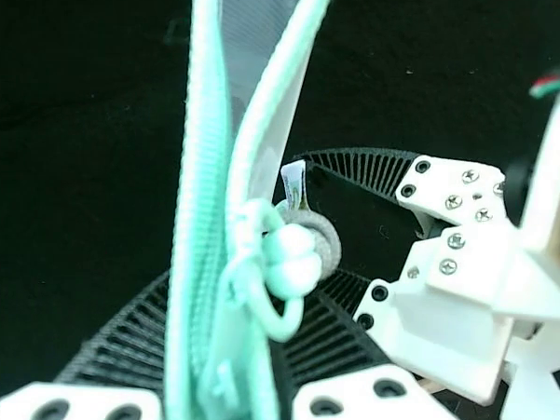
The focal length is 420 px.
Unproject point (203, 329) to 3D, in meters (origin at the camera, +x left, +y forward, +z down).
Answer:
(0.016, 0.090, 0.025)

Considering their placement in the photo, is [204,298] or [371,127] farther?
[371,127]

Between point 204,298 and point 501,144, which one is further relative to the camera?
point 501,144

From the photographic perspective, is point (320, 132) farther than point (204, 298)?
Yes

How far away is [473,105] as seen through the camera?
29.3 cm

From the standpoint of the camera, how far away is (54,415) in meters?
0.076

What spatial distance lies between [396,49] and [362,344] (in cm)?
27.1

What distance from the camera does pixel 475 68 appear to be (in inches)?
11.69

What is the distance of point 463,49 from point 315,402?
29.6 cm

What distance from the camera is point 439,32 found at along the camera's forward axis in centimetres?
30.6

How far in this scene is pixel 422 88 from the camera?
0.989 feet

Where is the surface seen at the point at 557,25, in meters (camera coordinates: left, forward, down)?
(-0.191, 0.291, -0.127)

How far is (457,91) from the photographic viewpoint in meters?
0.297

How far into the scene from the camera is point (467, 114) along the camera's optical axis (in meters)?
0.293

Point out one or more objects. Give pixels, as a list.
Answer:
- grey toggle [329, 247]

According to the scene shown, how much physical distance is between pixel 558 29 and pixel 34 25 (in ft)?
1.324

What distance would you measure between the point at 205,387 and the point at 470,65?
0.959 ft

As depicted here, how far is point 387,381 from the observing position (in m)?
0.082
